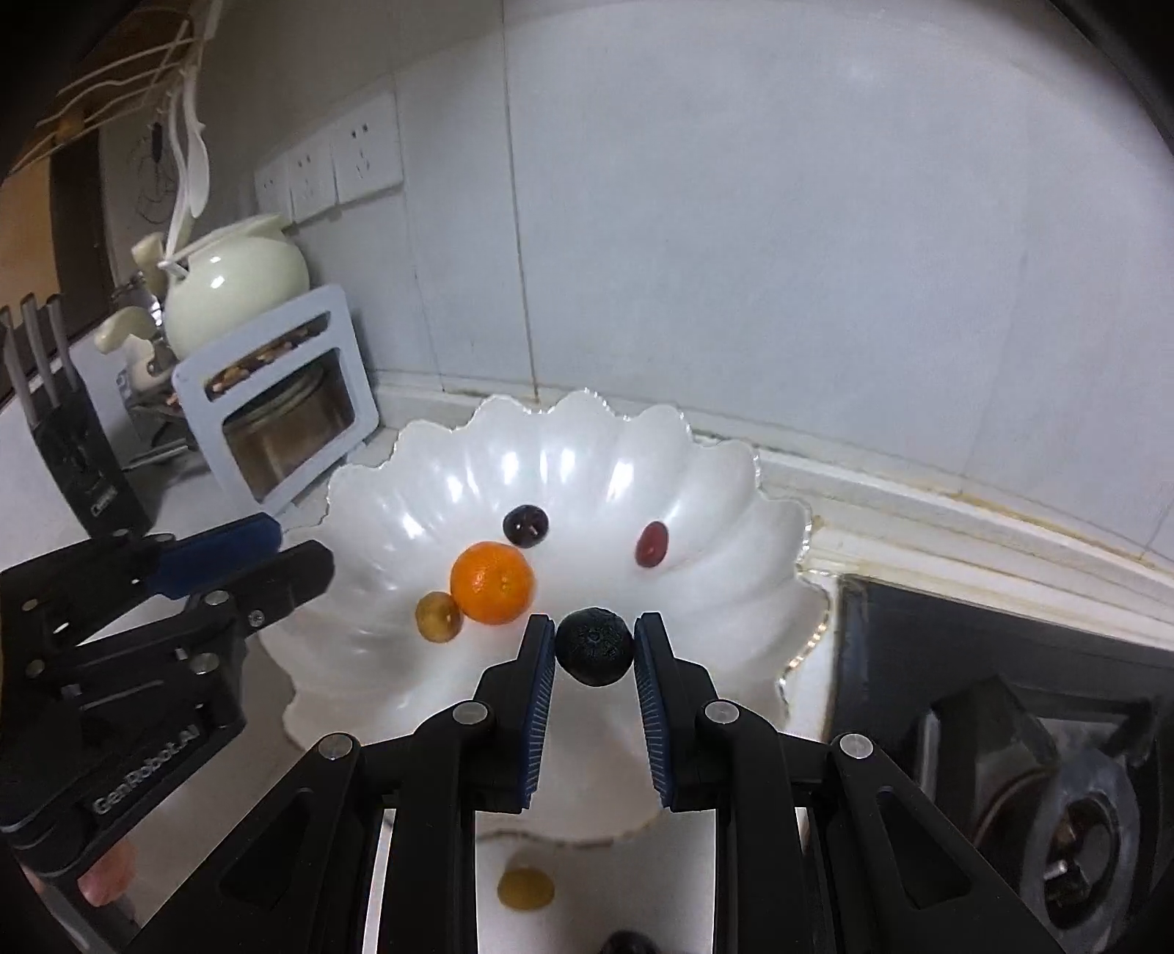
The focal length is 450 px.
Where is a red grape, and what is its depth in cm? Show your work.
Position in the image: (651, 546)
Edge pixels: (647, 568), (657, 521)
Size in pixels = √((657 - 647)² + (568 - 521)²) = 48 px
Physical size ≈ 3.0 cm
Distance from the camera = focal length × physical size / size in pixels = 450 × 3.0 / 48 = 28.1 cm
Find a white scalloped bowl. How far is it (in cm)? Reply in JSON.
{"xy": [717, 476], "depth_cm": 27.2}
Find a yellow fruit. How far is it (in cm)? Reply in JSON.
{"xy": [525, 889], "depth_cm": 13.2}
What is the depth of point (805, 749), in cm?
6.4
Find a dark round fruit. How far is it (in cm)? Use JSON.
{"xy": [596, 646], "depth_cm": 11.2}
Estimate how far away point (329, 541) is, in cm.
23.7
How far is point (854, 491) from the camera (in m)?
0.279
